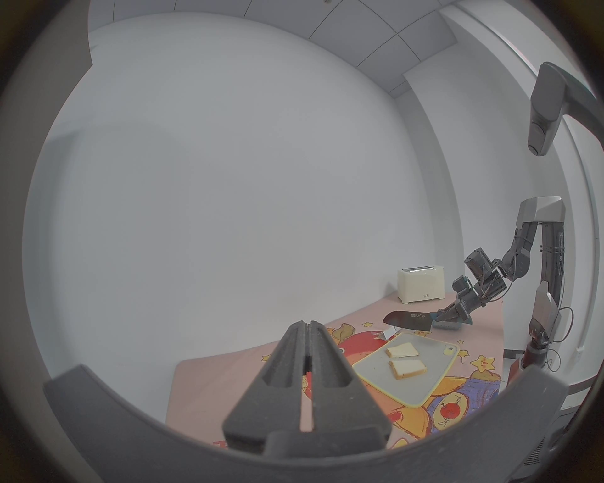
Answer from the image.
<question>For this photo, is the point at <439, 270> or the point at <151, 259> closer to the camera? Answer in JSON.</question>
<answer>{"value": "point at <151, 259>"}</answer>
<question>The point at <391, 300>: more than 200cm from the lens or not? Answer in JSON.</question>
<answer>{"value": false}</answer>
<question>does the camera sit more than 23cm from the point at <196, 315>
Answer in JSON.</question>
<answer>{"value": true}</answer>
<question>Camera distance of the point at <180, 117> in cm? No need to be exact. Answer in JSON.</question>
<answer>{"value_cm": 41}</answer>
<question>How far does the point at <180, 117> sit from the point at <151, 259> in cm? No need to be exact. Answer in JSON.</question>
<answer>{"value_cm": 50}</answer>
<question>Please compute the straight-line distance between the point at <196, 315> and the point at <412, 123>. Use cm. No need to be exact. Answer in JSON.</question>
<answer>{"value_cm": 240}</answer>
